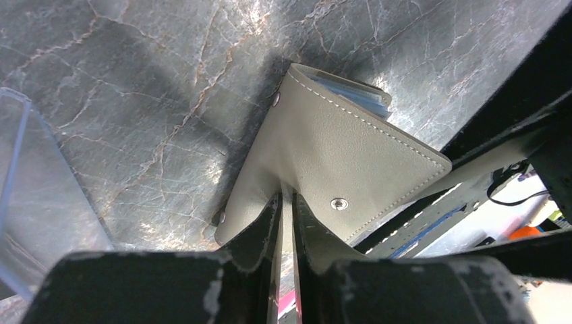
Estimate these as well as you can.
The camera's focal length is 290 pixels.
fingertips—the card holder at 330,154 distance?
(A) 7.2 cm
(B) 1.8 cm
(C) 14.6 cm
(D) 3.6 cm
(D)
